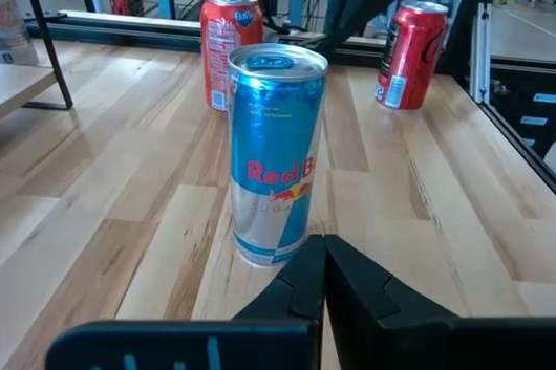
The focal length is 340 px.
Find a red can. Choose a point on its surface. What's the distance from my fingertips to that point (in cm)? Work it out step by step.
Where the fingertips would meet: pixel (325, 250), depth ≈ 11.0 cm
Red can: pixel (419, 26), depth ≈ 38.1 cm
Forward = object depth - fingertip depth = 38.1 - 11.0 = 27.1 cm
Right of the fingertips ≈ 13.1 cm
Down from the fingertips ≈ -20.5 cm
Distance = sqrt(forward^2 + right^2 + down^2) = sqrt(27.1^2 + 13.1^2 + (-20.5)^2) = 36.4 cm
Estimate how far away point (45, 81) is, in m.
0.352
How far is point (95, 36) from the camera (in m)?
0.569
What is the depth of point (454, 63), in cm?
56.4
